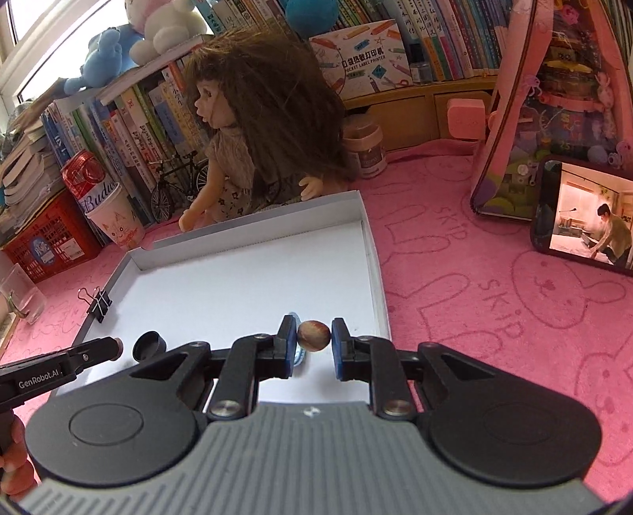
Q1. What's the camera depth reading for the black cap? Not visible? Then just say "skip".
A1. 22.2 cm

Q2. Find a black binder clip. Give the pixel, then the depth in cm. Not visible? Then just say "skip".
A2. [100, 304], 26.5 cm

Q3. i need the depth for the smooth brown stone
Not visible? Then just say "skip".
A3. 12.9 cm

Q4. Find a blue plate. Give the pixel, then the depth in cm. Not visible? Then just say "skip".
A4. skip

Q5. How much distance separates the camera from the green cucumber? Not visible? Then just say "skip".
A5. skip

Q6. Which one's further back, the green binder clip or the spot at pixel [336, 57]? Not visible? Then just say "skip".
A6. skip

